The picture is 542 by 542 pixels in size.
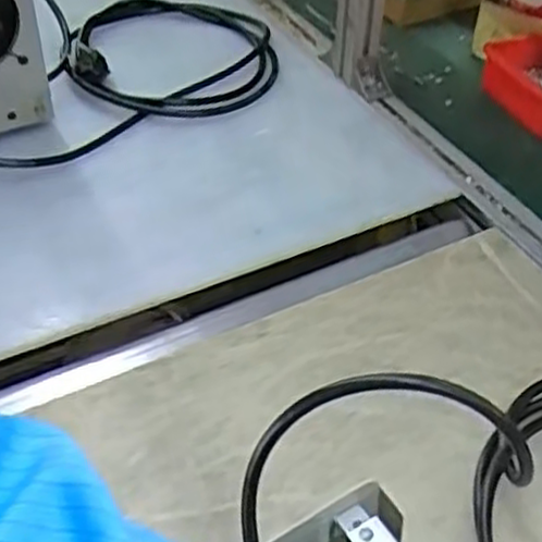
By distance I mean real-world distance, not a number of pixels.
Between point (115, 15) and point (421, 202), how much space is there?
524mm

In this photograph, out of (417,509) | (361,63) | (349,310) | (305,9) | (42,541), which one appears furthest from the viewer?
(305,9)

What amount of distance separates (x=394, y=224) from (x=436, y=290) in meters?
0.103

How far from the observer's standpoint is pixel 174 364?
654 mm

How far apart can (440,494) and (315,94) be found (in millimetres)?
503

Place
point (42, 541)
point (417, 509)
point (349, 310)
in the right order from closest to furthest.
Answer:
point (42, 541), point (417, 509), point (349, 310)

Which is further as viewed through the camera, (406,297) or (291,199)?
(291,199)

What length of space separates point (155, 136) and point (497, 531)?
54.1 centimetres

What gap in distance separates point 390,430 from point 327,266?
192mm

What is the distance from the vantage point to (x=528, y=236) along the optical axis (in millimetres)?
764

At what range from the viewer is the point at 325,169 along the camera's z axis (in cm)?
79.9

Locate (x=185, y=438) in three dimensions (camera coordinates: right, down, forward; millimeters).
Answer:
(-63, 124, 599)

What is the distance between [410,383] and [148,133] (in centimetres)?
53.5

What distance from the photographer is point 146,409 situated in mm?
619

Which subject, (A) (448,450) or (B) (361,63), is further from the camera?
(B) (361,63)

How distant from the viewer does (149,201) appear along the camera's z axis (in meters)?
0.779

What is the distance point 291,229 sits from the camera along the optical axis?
762mm

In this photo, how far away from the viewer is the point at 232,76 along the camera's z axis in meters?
0.938

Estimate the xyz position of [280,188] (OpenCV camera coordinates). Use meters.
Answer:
(0.009, -0.082, 0.789)

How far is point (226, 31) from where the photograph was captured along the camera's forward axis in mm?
1050

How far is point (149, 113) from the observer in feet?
2.962

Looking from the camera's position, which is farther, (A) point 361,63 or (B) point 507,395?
(A) point 361,63

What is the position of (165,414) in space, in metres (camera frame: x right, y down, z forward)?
(-0.080, 0.109, 0.616)
